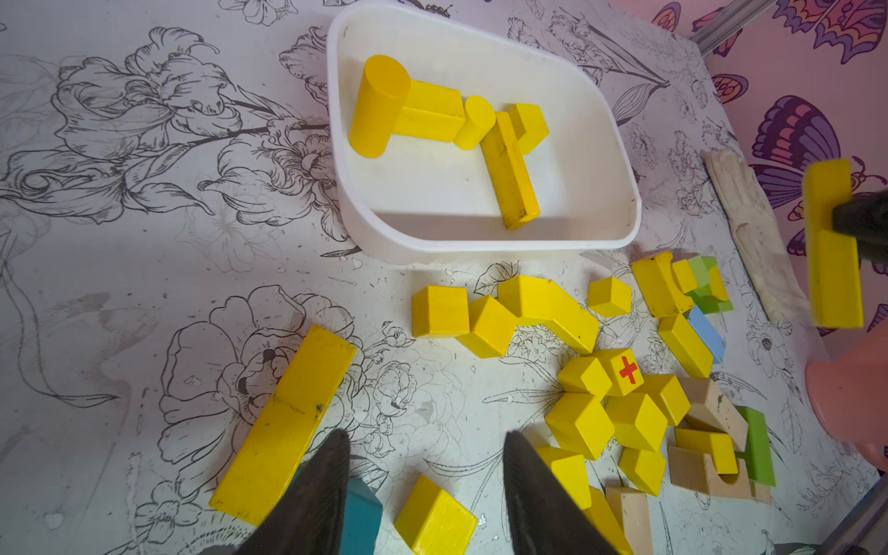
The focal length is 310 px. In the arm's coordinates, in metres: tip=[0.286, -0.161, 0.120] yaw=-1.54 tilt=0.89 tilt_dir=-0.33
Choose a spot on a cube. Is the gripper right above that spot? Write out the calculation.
Cube: pixel (528, 126)
Going straight down, the gripper lands at: (356, 420)
Gap right in the image ≈ 0.129 m
Gap up in the image ≈ 0.228 m
Image right, in the arm's axes = (cos(yaw), sin(yaw)) = (cos(-1.54), sin(-1.54)) = (0.031, -1.000)
Image up, in the arm's axes = (-sin(yaw), cos(yaw)) = (1.000, 0.031)
Move = gap right × image right + gap up × image up = 0.129 × (0.031, -1.000) + 0.228 × (1.000, 0.031) = (0.232, -0.122) m
Target = tip + move = (0.286, -0.161) + (0.232, -0.122) = (0.518, -0.283) m
Distance to move = √(0.232² + (-0.122)²) = 0.262 m
Lined up (within 0.02 m)? 0.262 ≥ 0.02, so no
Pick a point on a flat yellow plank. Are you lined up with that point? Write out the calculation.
Flat yellow plank: pixel (288, 422)
Going straight down, the gripper lands at: (356, 420)
Gap right in the image ≈ -0.039 m
Gap up in the image ≈ 0.001 m
Image right, in the arm's axes = (cos(yaw), sin(yaw)) = (cos(-1.54), sin(-1.54)) = (0.031, -1.000)
Image up, in the arm's axes = (-sin(yaw), cos(yaw)) = (1.000, 0.031)
Move = gap right × image right + gap up × image up = -0.039 × (0.031, -1.000) + 0.001 × (1.000, 0.031) = (0.000, 0.039) m
Target = tip + move = (0.286, -0.161) + (0.000, 0.039) = (0.286, -0.122) m
Distance to move = √(0.000² + 0.039²) = 0.039 m
Lined up (within 0.02 m)? 0.039 ≥ 0.02, so no
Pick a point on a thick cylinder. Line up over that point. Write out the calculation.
Thick cylinder: pixel (379, 105)
Going straight down, the gripper lands at: (356, 420)
Gap right in the image ≈ -0.011 m, after correcting for the viewing angle (in raw pixels, the point is right of the landing spot)
Gap up in the image ≈ 0.174 m
Image right, in the arm's axes = (cos(yaw), sin(yaw)) = (cos(-1.54), sin(-1.54)) = (0.031, -1.000)
Image up, in the arm's axes = (-sin(yaw), cos(yaw)) = (1.000, 0.031)
Move = gap right × image right + gap up × image up = -0.011 × (0.031, -1.000) + 0.174 × (1.000, 0.031) = (0.174, 0.016) m
Target = tip + move = (0.286, -0.161) + (0.174, 0.016) = (0.460, -0.145) m
Distance to move = √(0.174² + 0.016²) = 0.175 m
Lined up before moving (within 0.02 m)? 0.175 ≥ 0.02, so no
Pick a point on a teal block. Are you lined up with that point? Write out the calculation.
Teal block: pixel (362, 519)
Going straight down, the gripper lands at: (356, 420)
Gap right in the image ≈ -0.001 m
Gap up in the image ≈ -0.038 m
Image right, in the arm's axes = (cos(yaw), sin(yaw)) = (cos(-1.54), sin(-1.54)) = (0.031, -1.000)
Image up, in the arm's axes = (-sin(yaw), cos(yaw)) = (1.000, 0.031)
Move = gap right × image right + gap up × image up = -0.001 × (0.031, -1.000) + (-0.038) × (1.000, 0.031) = (-0.038, 0.000) m
Target = tip + move = (0.286, -0.161) + (-0.038, 0.000) = (0.248, -0.161) m
Distance to move = √((-0.038)² + 0.000²) = 0.038 m
Lined up (within 0.02 m)? 0.038 ≥ 0.02, so no
